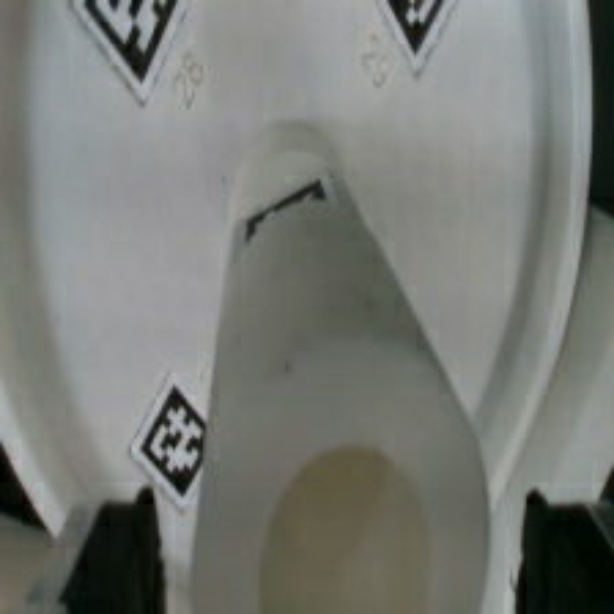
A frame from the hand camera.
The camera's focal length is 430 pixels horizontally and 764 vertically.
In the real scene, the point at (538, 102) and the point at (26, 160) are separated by 17 cm, point to point.
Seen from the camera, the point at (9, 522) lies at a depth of 16 cm.
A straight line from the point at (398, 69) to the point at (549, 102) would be 5 cm long.
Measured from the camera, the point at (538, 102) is 15 cm away.
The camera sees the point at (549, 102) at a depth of 15 cm.
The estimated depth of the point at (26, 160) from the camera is 13 cm.
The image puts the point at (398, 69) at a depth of 14 cm.
